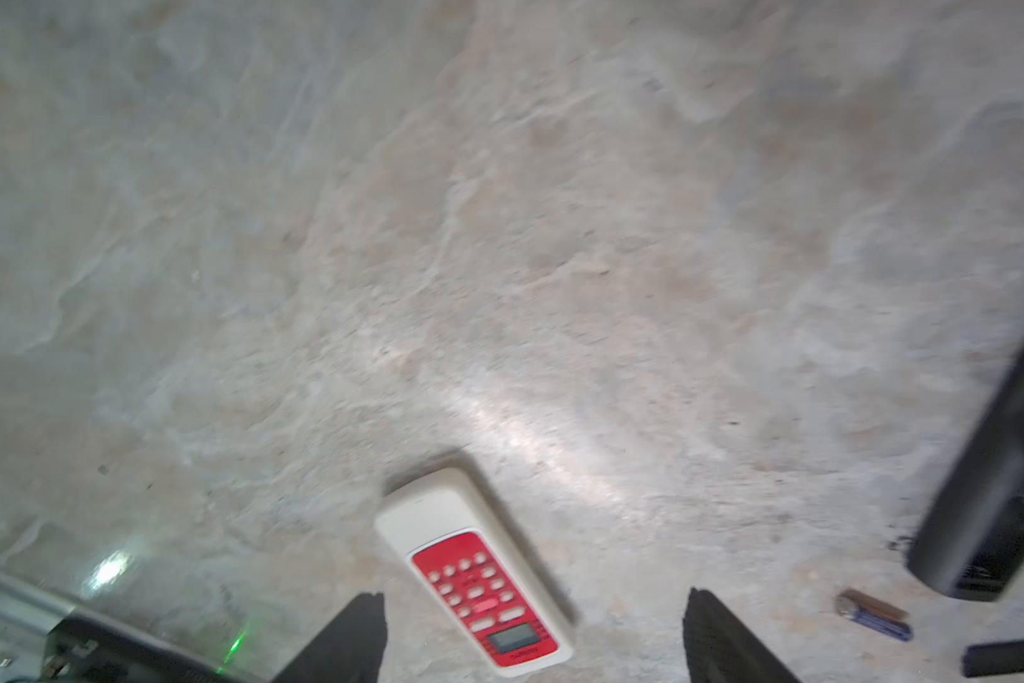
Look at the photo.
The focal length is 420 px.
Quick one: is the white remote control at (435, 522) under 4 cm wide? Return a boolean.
False
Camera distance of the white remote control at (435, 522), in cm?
21.2 cm.
